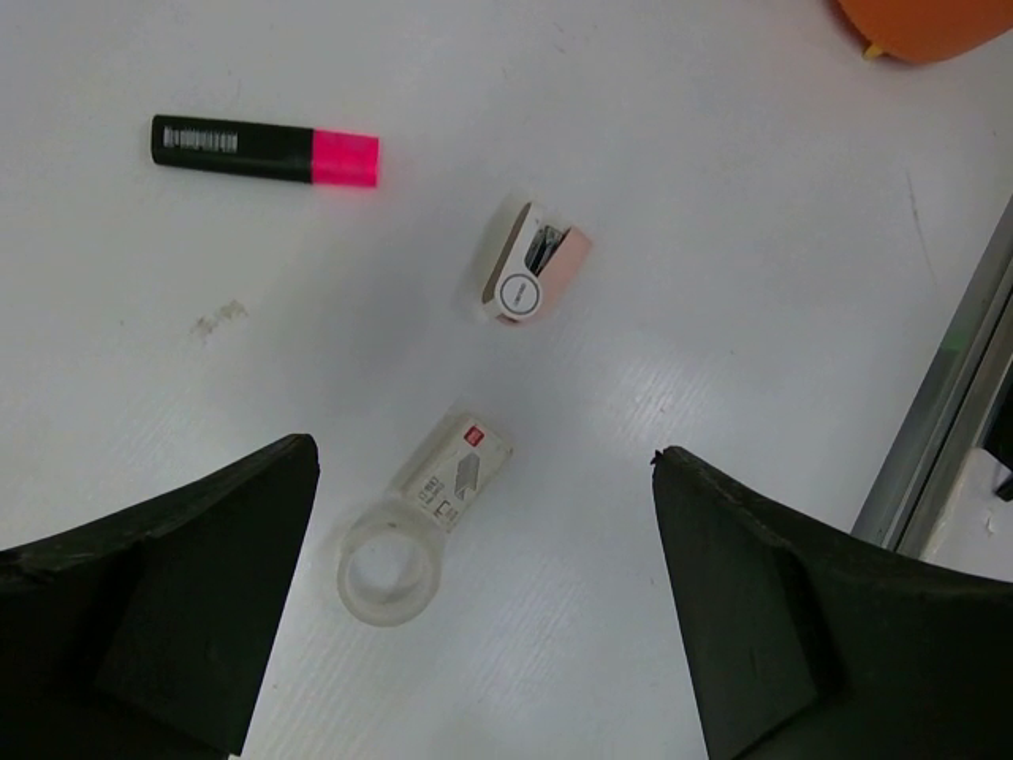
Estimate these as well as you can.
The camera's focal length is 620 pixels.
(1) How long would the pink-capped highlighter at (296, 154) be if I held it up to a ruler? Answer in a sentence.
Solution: A ruler laid along the pink-capped highlighter at (296, 154) would read about 10.4 cm.
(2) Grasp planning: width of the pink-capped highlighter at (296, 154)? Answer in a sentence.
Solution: To fit around the pink-capped highlighter at (296, 154), the fingers should spread 2.4 cm.
